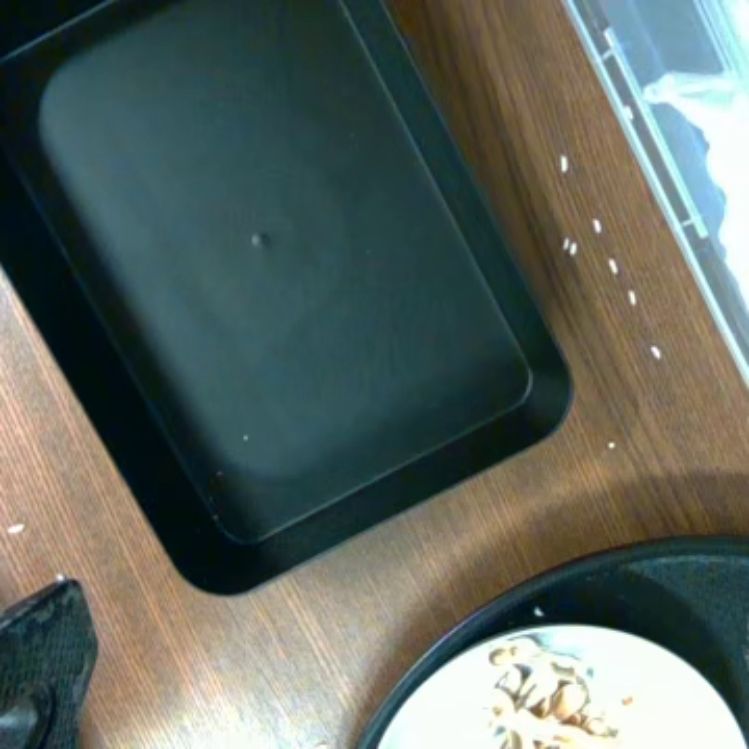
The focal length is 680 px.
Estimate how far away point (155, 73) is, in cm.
30.5
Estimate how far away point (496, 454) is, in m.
0.311
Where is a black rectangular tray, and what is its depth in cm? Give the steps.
Location: (200, 157)
Opposite edges: (36, 320), (437, 117)
Apparent size = √((437 − 36)² + (320 − 117)²) = 449 px
Physical size ≈ 19.5 cm
Distance from the camera = focal length × physical size ÷ apparent size = 680 × 19.5 ÷ 449 = 29.5 cm
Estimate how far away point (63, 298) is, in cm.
30.3
